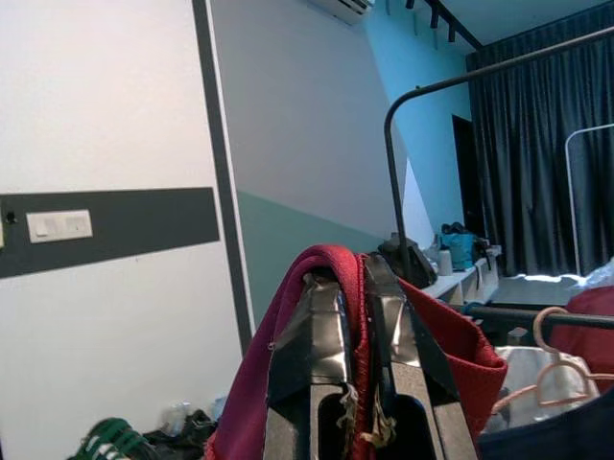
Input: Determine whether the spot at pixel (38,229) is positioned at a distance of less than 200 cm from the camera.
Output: yes
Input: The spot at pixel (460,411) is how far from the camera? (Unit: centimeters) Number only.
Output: 6.4
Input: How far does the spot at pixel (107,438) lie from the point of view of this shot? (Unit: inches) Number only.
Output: 30.4
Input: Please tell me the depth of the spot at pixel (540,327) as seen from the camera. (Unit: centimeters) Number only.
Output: 54.8
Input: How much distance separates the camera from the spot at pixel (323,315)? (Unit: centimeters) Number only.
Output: 7.5
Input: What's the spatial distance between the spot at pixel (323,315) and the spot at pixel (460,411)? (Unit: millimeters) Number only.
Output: 28
